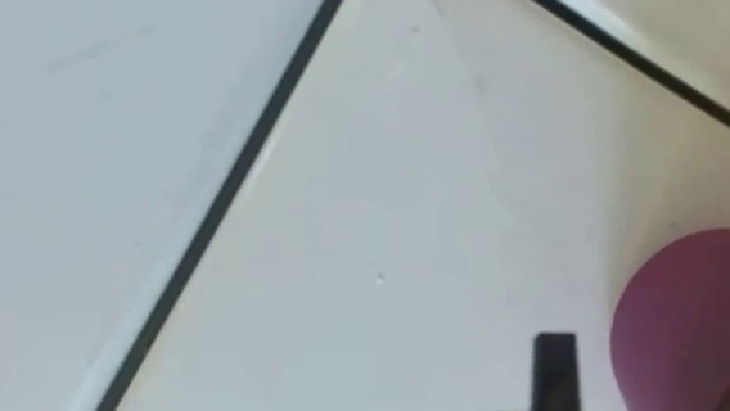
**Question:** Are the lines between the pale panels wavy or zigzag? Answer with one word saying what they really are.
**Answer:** Straight

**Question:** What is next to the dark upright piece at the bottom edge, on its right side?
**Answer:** A rounded purplish-pink object is next to it on the right.

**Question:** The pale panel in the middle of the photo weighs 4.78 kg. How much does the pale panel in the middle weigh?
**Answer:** The pale panel in the middle weighs 4.78 kg.

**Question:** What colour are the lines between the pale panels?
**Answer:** Dark grey

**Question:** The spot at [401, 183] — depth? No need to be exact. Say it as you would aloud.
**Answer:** Two hundred thirty-two millimetres.

